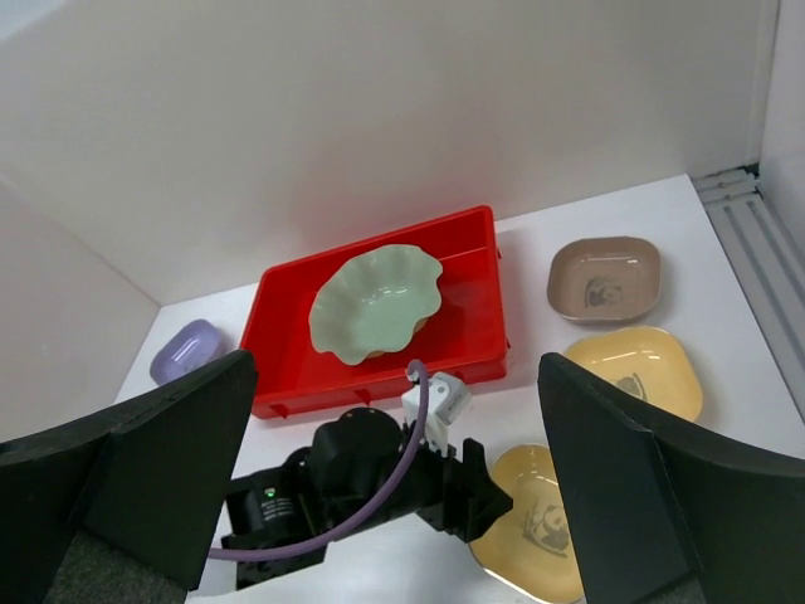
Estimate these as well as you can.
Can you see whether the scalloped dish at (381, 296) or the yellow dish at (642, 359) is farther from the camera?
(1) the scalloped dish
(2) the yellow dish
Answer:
1
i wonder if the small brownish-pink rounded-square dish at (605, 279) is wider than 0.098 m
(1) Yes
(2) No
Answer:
1
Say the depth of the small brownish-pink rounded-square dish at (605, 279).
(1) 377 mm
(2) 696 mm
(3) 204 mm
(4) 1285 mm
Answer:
2
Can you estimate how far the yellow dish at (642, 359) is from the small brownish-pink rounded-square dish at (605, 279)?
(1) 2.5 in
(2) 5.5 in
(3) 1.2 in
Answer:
2
